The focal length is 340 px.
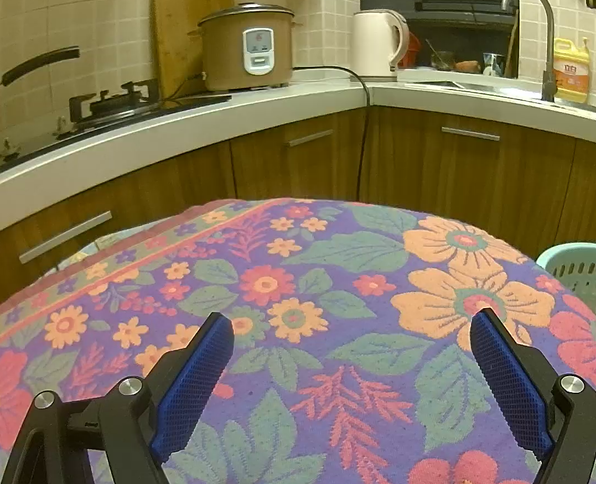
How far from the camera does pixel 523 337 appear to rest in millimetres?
191

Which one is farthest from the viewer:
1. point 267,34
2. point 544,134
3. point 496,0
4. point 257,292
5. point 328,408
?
point 496,0

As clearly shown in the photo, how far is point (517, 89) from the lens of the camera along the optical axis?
0.95m

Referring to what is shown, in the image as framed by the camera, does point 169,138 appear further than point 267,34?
No

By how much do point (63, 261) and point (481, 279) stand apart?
45.3cm

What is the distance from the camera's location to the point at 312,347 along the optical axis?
0.22 metres

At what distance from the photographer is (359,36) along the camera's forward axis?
3.027 ft

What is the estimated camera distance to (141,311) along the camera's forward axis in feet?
0.86

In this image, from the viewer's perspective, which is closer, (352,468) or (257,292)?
(352,468)

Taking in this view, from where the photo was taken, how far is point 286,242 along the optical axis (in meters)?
0.33

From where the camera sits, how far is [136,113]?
58.8cm

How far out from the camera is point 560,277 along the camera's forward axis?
375mm

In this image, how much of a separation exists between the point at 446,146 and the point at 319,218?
1.770ft

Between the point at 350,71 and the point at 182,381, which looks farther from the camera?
the point at 350,71

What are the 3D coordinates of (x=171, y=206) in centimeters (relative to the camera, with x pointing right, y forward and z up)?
(-19.3, 49.0, 5.2)

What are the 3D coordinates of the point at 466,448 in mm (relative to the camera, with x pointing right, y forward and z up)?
(82, 137, -110)

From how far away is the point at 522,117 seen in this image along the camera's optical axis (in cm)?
58.1

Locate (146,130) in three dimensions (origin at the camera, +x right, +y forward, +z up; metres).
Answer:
(-0.209, 0.409, 0.144)

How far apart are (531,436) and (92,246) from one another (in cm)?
44.1

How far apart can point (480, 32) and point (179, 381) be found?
57.71 inches

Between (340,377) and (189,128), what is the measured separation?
0.41 metres

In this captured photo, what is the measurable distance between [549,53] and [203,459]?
124.5 cm

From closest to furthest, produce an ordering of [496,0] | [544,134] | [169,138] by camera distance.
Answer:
[169,138] < [544,134] < [496,0]
